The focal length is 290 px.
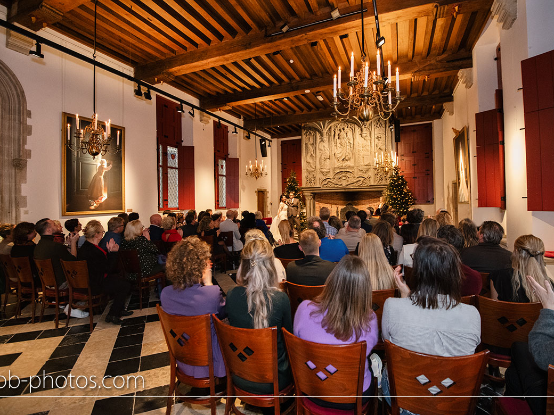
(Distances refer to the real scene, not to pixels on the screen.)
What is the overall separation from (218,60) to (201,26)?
833mm

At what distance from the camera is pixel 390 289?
226 cm

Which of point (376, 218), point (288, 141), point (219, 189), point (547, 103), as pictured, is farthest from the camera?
point (288, 141)

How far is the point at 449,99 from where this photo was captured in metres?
9.33

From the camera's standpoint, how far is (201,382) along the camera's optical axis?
6.13 feet

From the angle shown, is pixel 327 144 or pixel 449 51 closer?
pixel 449 51

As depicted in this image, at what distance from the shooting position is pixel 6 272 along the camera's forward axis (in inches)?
164

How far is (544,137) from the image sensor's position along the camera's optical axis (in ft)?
11.1

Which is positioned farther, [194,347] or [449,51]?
[449,51]

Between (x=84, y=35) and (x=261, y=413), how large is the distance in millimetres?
7471

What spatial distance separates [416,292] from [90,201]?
6939mm

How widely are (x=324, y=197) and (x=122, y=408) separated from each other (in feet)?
38.5

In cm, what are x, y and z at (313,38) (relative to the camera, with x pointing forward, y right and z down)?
(555, 71, -325)

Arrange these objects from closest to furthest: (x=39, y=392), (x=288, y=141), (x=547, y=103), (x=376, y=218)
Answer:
1. (x=39, y=392)
2. (x=547, y=103)
3. (x=376, y=218)
4. (x=288, y=141)

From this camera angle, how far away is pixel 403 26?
572cm

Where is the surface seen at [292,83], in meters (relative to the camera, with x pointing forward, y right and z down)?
(8.64, 0.48, -3.70)

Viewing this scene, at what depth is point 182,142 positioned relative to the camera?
31.5ft

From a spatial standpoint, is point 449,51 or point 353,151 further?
point 353,151

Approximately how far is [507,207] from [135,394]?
5.69 meters

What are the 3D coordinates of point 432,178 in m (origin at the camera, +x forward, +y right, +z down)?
(11.78, 6.44, -1.20)

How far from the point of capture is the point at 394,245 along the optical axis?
3.91 meters

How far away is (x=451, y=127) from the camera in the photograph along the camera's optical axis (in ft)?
31.5

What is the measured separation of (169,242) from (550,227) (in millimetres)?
5688
